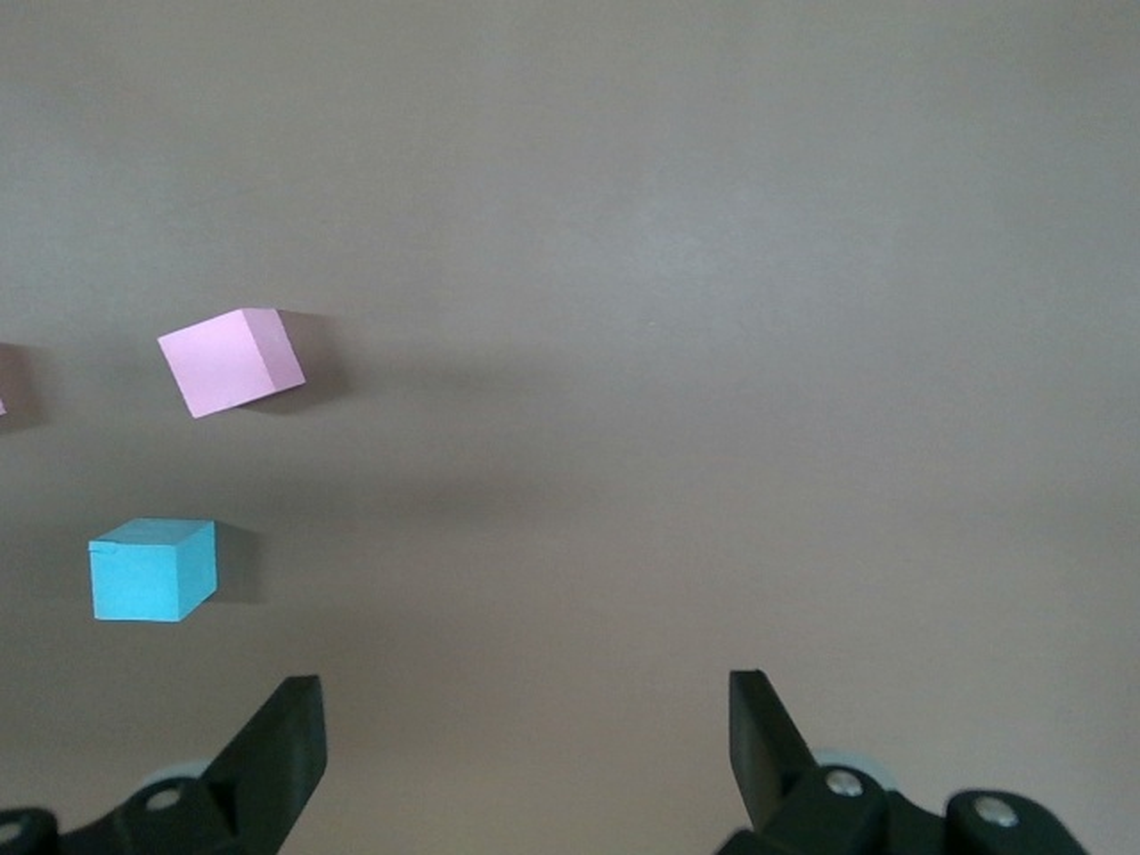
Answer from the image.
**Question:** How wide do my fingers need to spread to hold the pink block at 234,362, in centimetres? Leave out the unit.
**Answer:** 8.0

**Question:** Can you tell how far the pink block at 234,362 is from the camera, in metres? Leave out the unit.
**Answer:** 0.463

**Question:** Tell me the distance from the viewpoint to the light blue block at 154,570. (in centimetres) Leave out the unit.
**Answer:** 48.8

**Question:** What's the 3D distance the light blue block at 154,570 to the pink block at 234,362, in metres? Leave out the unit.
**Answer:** 0.164

